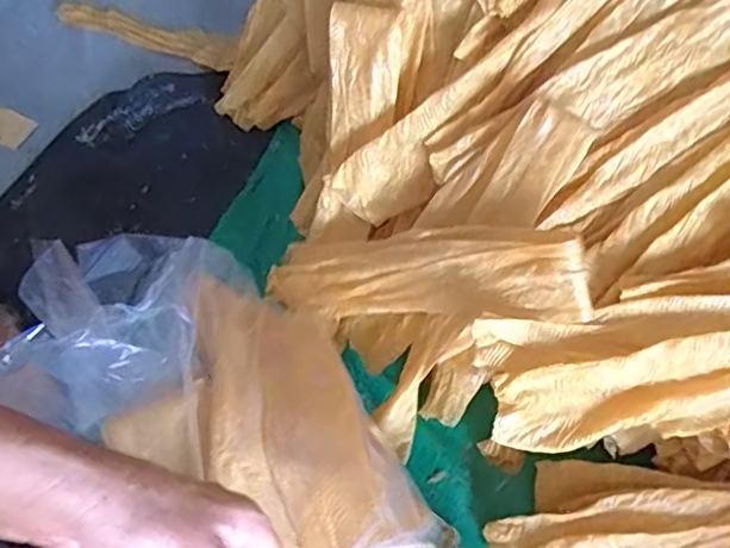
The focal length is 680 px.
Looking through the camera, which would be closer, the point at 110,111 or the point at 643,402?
the point at 643,402

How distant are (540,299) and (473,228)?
0.281 ft

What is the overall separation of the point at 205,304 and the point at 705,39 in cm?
46.1

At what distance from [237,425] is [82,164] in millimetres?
517

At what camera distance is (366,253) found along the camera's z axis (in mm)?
652

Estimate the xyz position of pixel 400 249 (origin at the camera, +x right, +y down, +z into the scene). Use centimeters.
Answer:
(3.3, -2.3, 62.8)

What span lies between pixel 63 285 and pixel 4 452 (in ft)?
1.04

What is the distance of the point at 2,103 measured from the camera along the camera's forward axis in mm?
905

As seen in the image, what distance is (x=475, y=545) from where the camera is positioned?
2.106 feet

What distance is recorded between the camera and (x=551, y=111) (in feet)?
1.81

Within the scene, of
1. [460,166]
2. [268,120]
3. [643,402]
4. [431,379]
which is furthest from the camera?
[268,120]

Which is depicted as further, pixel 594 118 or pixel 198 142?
pixel 198 142

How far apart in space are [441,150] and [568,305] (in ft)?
0.62

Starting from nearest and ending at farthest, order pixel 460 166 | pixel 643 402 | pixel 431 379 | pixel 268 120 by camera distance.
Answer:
pixel 643 402 < pixel 460 166 < pixel 431 379 < pixel 268 120

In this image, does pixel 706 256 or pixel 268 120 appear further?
pixel 268 120

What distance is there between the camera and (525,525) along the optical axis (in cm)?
62.3

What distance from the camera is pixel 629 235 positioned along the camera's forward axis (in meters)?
0.56

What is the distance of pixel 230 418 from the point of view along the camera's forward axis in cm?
49.9

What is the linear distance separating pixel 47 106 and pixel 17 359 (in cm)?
52.5

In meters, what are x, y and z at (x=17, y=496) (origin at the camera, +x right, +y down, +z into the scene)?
(-0.132, 0.084, 0.256)

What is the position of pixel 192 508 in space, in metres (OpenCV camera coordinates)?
(-0.072, 0.098, 0.284)

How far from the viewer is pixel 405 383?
2.060 feet

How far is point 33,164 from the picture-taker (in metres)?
0.87
